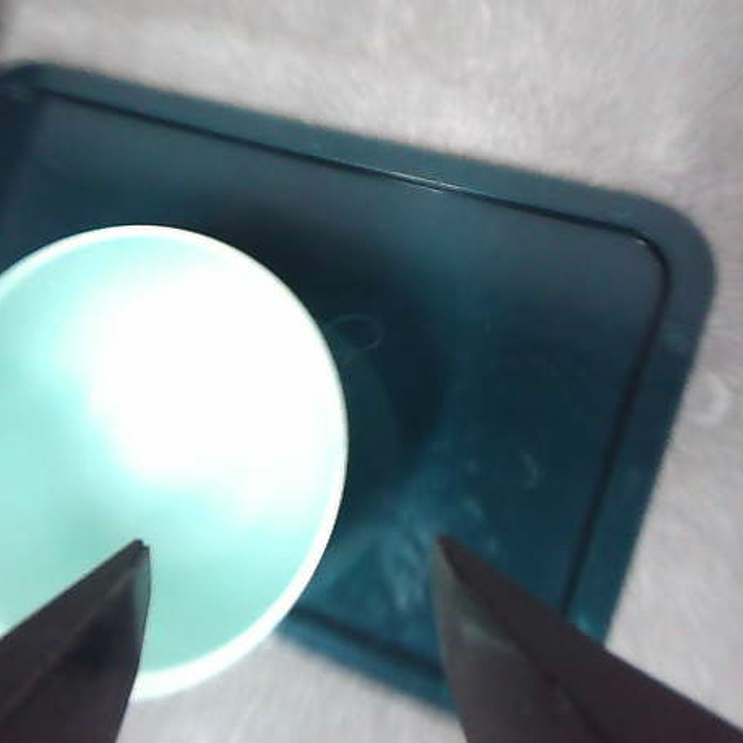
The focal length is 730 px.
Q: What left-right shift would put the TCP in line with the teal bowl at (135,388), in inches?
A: left 2.1
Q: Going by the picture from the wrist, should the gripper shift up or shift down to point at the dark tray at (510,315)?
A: up
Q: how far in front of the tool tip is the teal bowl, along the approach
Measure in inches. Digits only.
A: 5.1
